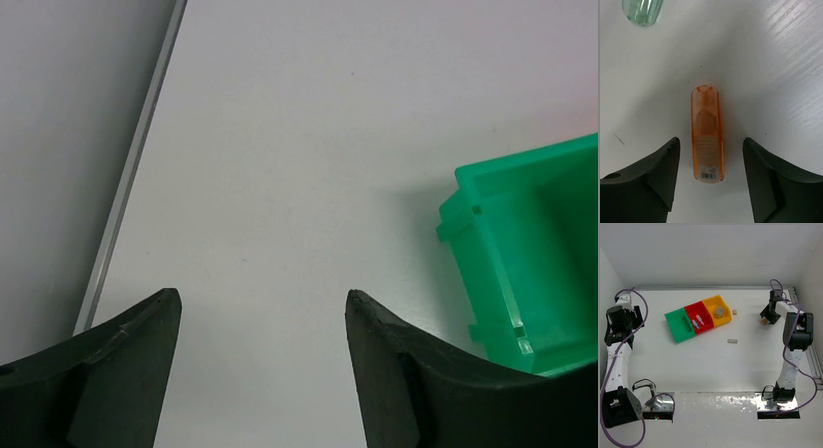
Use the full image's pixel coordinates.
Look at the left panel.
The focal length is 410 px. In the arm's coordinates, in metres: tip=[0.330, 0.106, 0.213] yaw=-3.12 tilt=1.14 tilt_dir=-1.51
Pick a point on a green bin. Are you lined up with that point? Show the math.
Green bin: pixel (532, 248)
Spot straight below the gripper: (288, 333)
Error right in the image ≈ 0.218 m
Error up in the image ≈ 0.071 m
Image right, in the arm's axes = (cos(yaw), sin(yaw)) = (cos(-3.12), sin(-3.12)) = (-1.000, -0.022)
Image up, in the arm's axes = (-sin(yaw), cos(yaw)) = (0.022, -1.000)
Move = error right × image right + error up × image up = 0.218 × (-1.000, -0.022) + 0.071 × (0.022, -1.000) = (-0.216, -0.076) m
Goal = tip + move = (0.330, 0.106) + (-0.216, -0.076) = (0.114, 0.030) m
Distance to move = √((-0.216)² + (-0.076)²) = 0.229 m
Lined up (within 0.02 m)? 0.229 ≥ 0.02, so no
